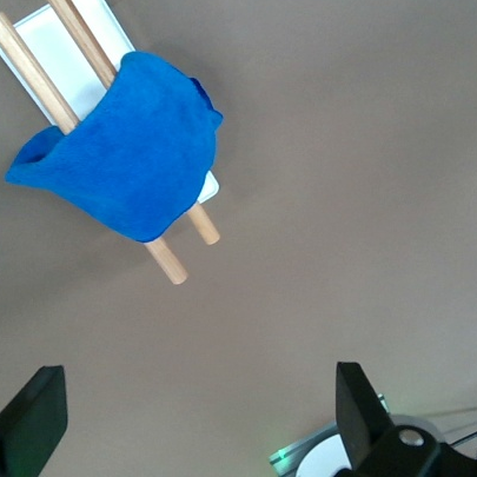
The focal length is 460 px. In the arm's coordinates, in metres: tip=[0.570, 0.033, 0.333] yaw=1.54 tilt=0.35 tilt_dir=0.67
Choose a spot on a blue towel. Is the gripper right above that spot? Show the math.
Blue towel: at (132, 165)
Where the gripper would land: (156, 190)
Gap right in the picture ≈ -0.017 m
Gap up in the picture ≈ 0.022 m
Picture right, in the arm's axes = (cos(yaw), sin(yaw)) = (cos(1.54), sin(1.54)) = (0.031, 1.000)
Picture up, in the arm's axes = (-sin(yaw), cos(yaw)) = (-1.000, 0.031)
Move = gap right × picture right + gap up × picture up = -0.017 × (0.031, 1.000) + 0.022 × (-1.000, 0.031) = (-0.023, -0.016) m
Goal = tip + move = (0.570, 0.033) + (-0.023, -0.016) = (0.547, 0.017) m
Length of the move = √((-0.023)² + (-0.016)²) = 0.028 m
Lined up (within 0.02 m)? 0.028 ≥ 0.02, so no
